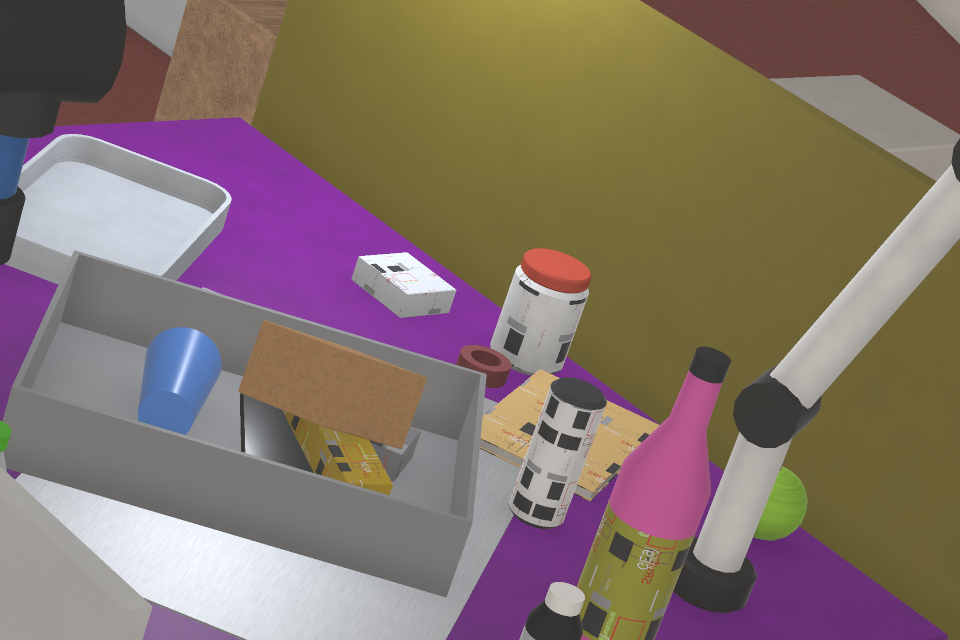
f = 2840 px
Query: From where this photo was taken, how far away is the box located at column 332, row 385? Answer in a sentence.
Result: Seen from the camera, the box located at column 332, row 385 lies at a depth of 242 cm.
Query: Which is farther out, the cup located at column 177, row 378 or the tray located at column 112, row 210? Answer in a sentence.
Result: Of the cup located at column 177, row 378 and the tray located at column 112, row 210, the one sitting further away is the tray.
Query: I'd like the distance from the camera to point column 109, row 428. Answer in a sentence.
Result: Judging by eye, point column 109, row 428 is 236 cm from the camera.
Query: Find the distance between point column 387, row 364 and the camera. Answer in a sentence.
Result: The distance from the camera to point column 387, row 364 is 246 cm.
Query: Report the depth value at point column 596, row 2. Answer in a sentence.
Result: Looking through the camera, point column 596, row 2 is about 292 cm away.
Query: What's the distance from my viewpoint to point column 102, row 158? Answer in a sentence.
Result: Judging by eye, point column 102, row 158 is 300 cm from the camera.
Query: Can you tell how far point column 143, row 443 is from the camera? Answer in a sentence.
Result: The distance between the lens and point column 143, row 443 is 236 cm.
Query: In this picture, how far from the camera is point column 85, row 182? Answer in a sentence.
Result: The camera sees point column 85, row 182 at a depth of 296 cm.
